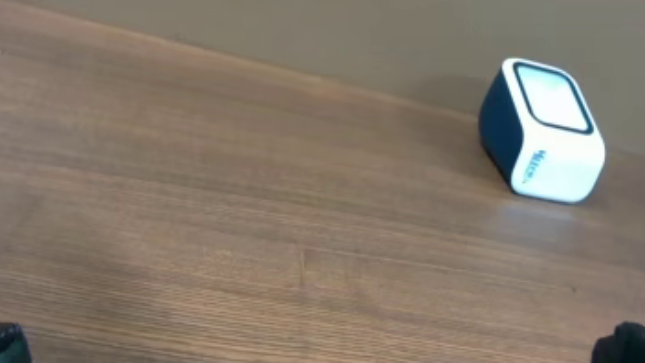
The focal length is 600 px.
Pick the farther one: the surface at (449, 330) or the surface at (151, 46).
the surface at (151, 46)
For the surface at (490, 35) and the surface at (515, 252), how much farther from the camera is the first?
6.0 in
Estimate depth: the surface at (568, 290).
17.7 in
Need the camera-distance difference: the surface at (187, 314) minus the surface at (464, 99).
-13.4 in
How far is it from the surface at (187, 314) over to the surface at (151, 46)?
13.4 in
